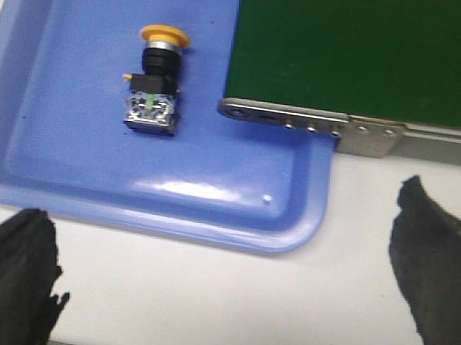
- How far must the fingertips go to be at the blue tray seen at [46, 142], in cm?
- 29.0 cm
